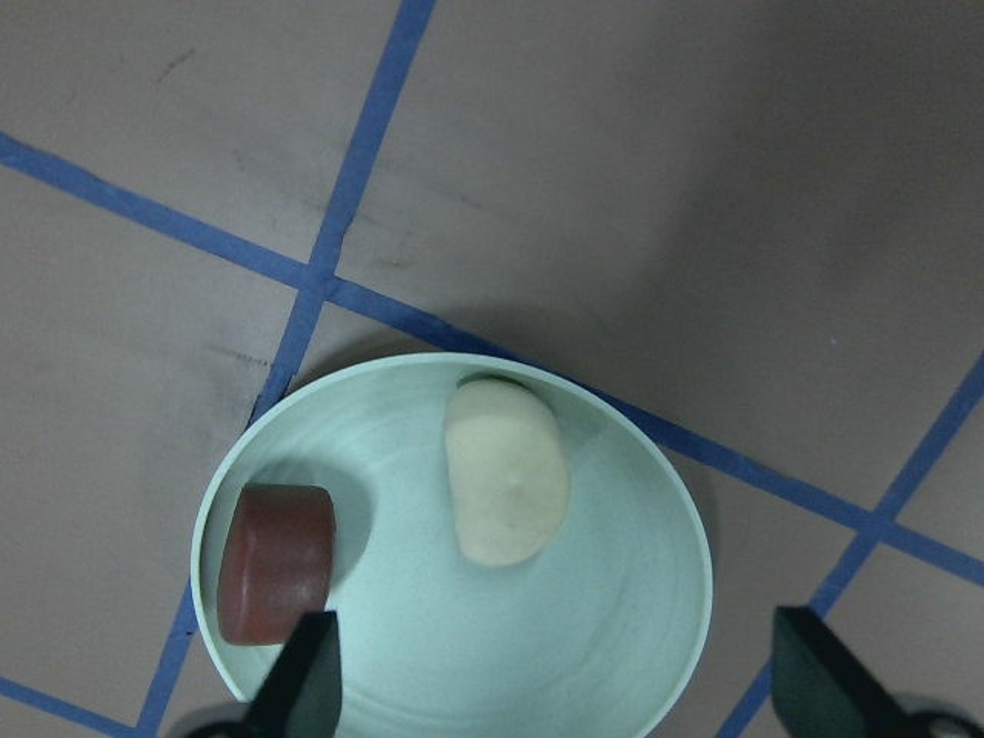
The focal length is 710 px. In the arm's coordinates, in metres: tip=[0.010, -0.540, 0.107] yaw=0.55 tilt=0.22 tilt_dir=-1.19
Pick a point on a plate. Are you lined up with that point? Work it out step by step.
Plate: at (575, 641)
Going straight down, the gripper lands at: (542, 466)
Error right in the picture ~ 0.017 m
Error up in the picture ~ -0.099 m
Picture right, in the arm's axes = (cos(yaw), sin(yaw)) = (cos(0.55), sin(0.55)) = (0.853, 0.523)
Picture up, in the arm's axes = (-sin(yaw), cos(yaw)) = (-0.523, 0.853)
Move = error right * picture right + error up * picture up = 0.017 * (0.853, 0.523) + (-0.099) * (-0.523, 0.853) = (0.066, -0.076) m
Goal = tip + move = (0.010, -0.540) + (0.066, -0.076) = (0.076, -0.616) m
Distance to move = sqrt(0.066**2 + (-0.076)**2) = 0.101 m
Lined up (within 0.02 m)? 0.101 >= 0.02, so no
